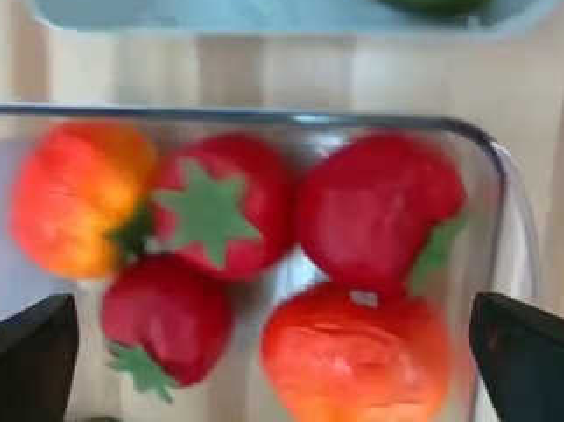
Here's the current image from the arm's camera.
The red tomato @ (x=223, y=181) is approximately 5.8 cm in width.
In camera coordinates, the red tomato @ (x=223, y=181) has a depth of 23.0 cm.
